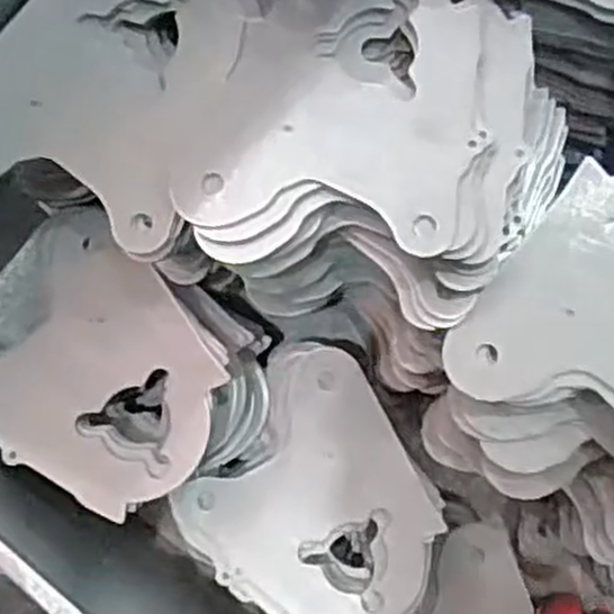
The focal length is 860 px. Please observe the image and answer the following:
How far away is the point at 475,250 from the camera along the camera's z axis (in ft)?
1.288

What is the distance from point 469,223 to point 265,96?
11.8 cm

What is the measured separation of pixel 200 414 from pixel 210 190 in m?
0.126

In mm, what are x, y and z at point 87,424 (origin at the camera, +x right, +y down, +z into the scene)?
(-119, 64, 471)

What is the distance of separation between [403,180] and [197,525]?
244 mm

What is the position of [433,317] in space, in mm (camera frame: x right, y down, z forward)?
(61, 5, 411)

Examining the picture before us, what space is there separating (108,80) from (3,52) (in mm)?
57

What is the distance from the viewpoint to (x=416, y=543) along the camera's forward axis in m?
0.496

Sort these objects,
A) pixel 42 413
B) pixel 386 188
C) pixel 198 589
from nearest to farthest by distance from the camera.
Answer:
pixel 386 188 → pixel 42 413 → pixel 198 589

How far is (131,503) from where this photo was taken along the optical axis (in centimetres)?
46.2

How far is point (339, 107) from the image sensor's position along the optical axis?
1.355ft

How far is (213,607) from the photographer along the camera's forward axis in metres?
0.544

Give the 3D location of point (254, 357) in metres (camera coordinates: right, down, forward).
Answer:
(-0.033, 0.032, 0.548)

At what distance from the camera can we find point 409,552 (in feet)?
1.627

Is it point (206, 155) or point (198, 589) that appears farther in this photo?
point (198, 589)

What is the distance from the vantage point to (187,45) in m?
0.432

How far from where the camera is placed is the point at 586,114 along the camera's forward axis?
1.619 feet

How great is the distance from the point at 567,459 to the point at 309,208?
18.7 cm

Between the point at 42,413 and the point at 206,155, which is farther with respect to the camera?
the point at 42,413

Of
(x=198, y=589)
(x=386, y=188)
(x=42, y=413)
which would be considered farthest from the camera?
(x=198, y=589)

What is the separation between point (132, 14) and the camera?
1.444ft

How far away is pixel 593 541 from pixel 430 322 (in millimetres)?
165

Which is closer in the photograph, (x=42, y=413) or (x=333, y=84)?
(x=333, y=84)
